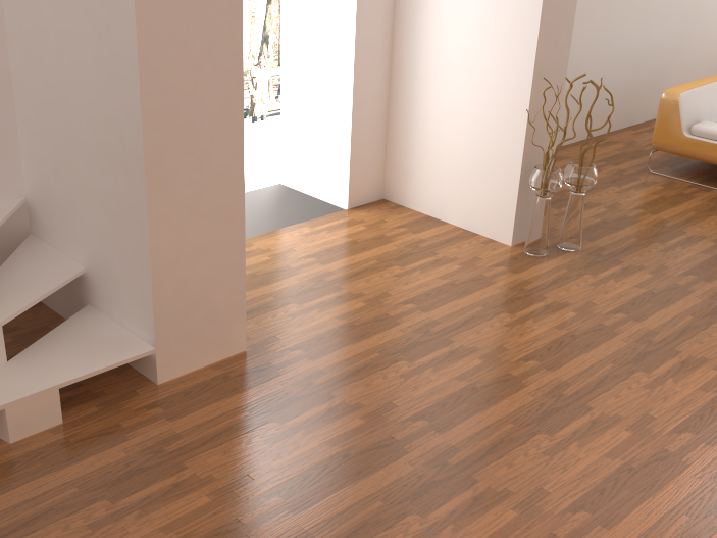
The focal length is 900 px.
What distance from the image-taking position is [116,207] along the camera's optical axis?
12.6 ft

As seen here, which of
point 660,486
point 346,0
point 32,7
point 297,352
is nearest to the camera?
point 660,486

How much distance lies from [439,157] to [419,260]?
0.87m

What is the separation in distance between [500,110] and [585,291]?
122cm

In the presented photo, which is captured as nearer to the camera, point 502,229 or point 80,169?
point 80,169

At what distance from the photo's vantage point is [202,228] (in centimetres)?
391

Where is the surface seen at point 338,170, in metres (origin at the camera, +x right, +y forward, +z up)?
(-0.14, 6.17, 0.66)

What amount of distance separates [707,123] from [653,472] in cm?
427

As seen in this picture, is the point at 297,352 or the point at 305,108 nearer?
the point at 297,352

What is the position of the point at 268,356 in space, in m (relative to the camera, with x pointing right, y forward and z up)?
(-0.43, 4.29, -0.42)

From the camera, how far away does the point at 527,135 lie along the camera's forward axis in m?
5.44

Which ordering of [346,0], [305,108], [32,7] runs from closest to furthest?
[32,7] → [346,0] → [305,108]

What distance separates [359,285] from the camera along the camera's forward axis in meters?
5.07

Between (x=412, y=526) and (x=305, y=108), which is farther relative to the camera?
(x=305, y=108)

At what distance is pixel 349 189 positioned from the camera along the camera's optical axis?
242 inches

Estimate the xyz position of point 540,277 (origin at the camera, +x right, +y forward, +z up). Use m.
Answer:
(1.06, 5.29, -0.05)

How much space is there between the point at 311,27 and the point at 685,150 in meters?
3.08

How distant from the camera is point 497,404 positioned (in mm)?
3987

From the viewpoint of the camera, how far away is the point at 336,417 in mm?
3840

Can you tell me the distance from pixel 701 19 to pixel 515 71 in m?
4.47

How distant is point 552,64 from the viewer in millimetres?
5381

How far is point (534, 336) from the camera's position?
15.1ft

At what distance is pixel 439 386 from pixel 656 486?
105cm
